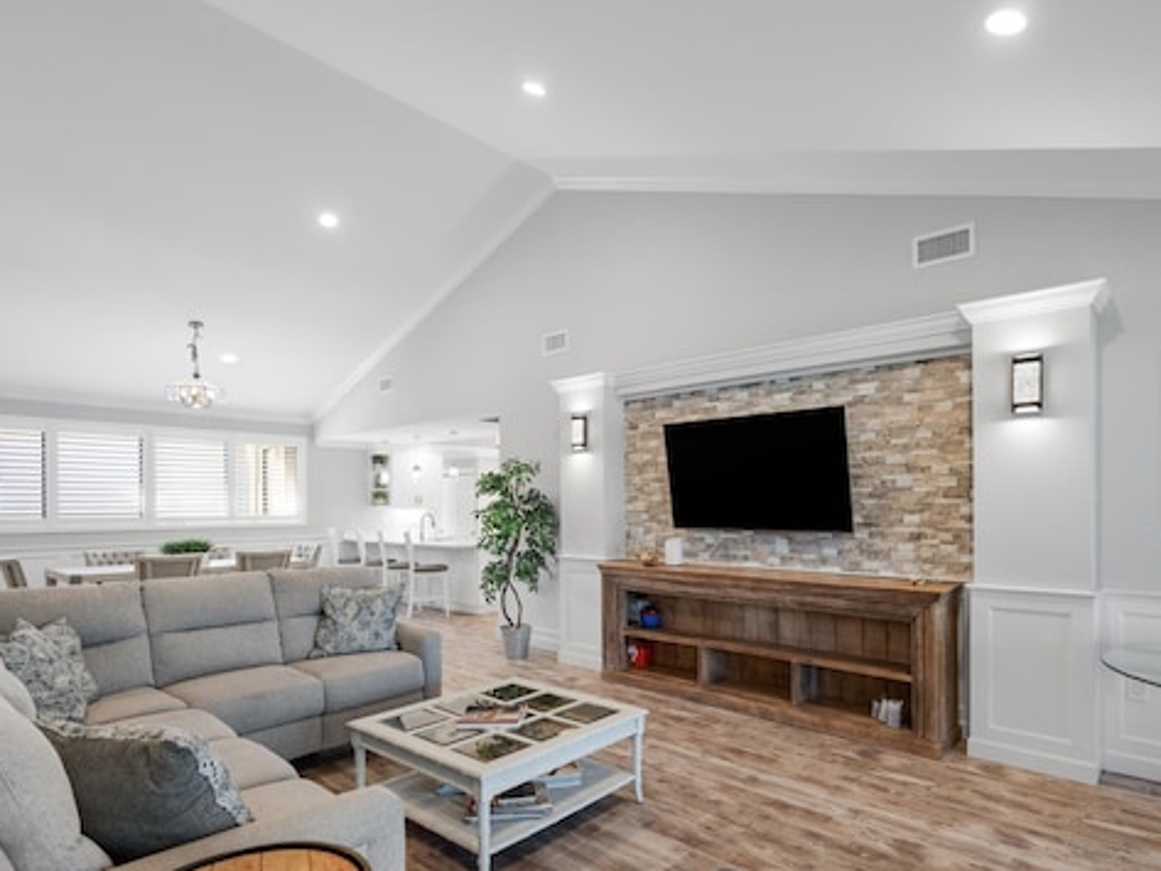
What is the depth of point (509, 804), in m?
2.832
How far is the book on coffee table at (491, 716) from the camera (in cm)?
300.4
